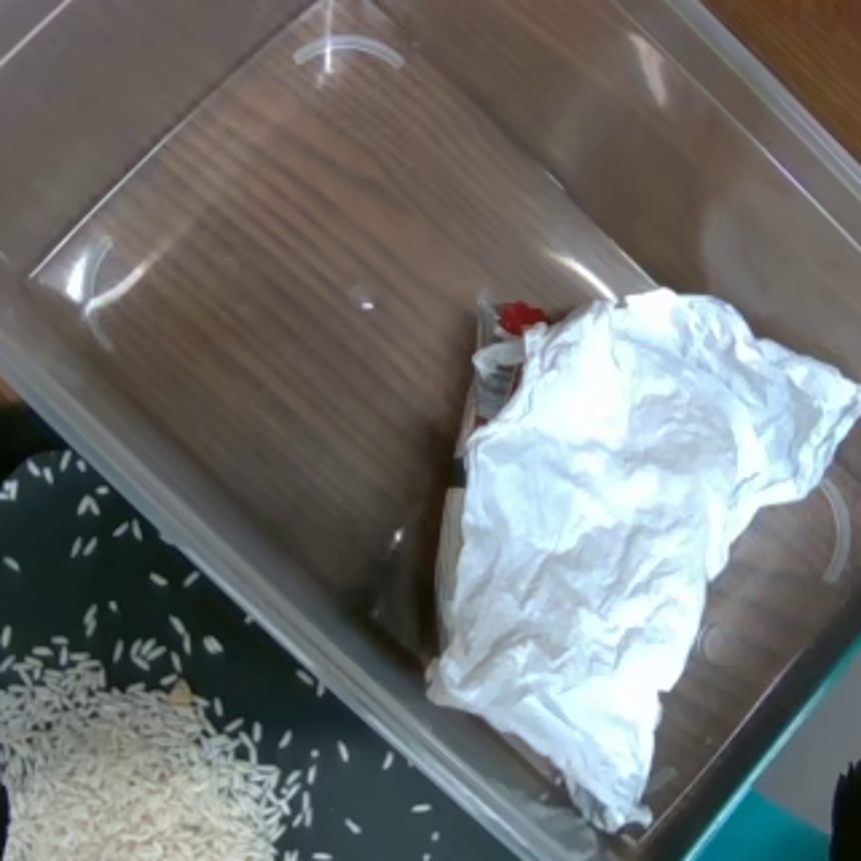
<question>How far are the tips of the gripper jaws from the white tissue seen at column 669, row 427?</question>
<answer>8.0 in.</answer>
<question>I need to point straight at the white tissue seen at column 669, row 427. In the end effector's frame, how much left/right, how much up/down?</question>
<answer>Right by 3.1 in and down by 1.3 in.</answer>
